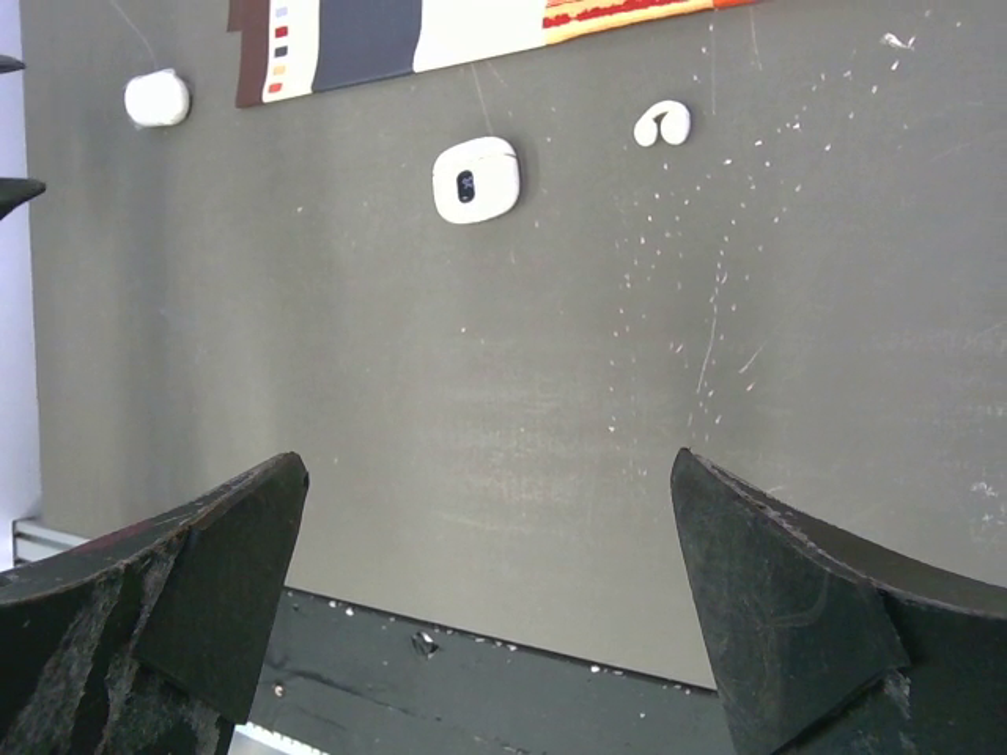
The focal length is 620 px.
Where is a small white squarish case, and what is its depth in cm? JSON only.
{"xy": [475, 178], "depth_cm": 34.8}
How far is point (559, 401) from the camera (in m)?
0.35
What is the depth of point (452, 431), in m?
0.39
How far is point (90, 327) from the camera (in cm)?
59.6
